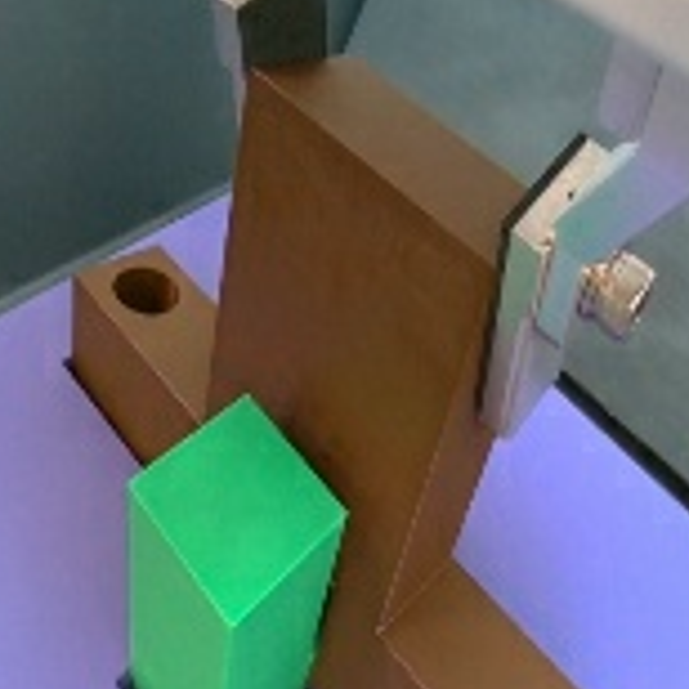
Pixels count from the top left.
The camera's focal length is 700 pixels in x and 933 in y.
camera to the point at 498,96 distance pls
Looks like 36.7 cm.

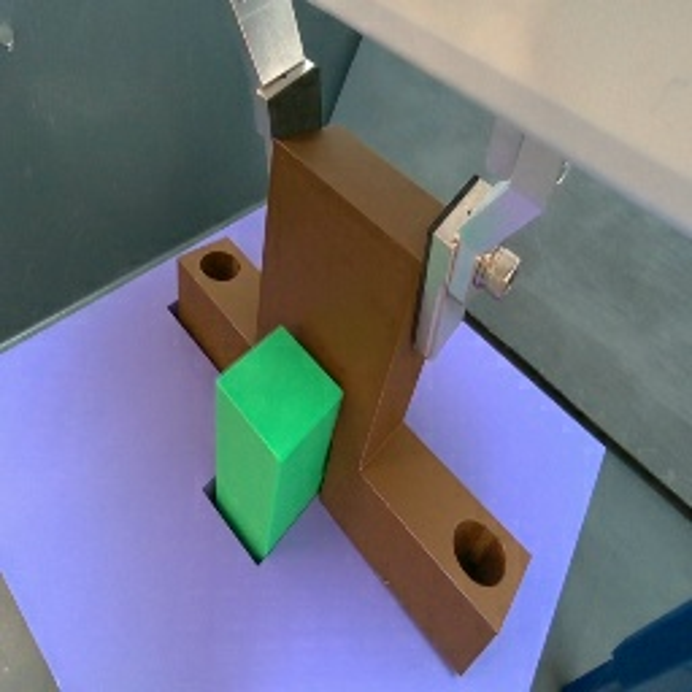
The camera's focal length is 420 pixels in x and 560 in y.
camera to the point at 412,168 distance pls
Looks like 36.8 cm.

